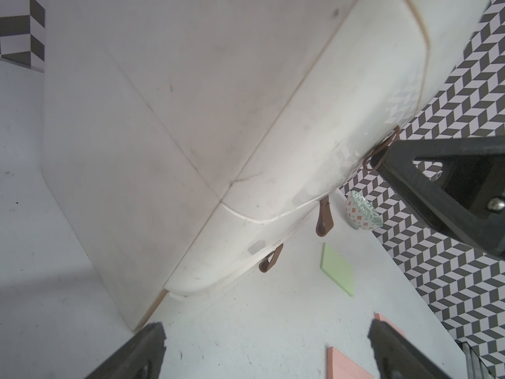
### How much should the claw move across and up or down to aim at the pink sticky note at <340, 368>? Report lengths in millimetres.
102mm right; 203mm down

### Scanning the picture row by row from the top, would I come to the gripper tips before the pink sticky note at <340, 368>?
yes

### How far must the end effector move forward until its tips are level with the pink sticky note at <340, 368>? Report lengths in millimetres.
93mm

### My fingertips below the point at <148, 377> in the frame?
no

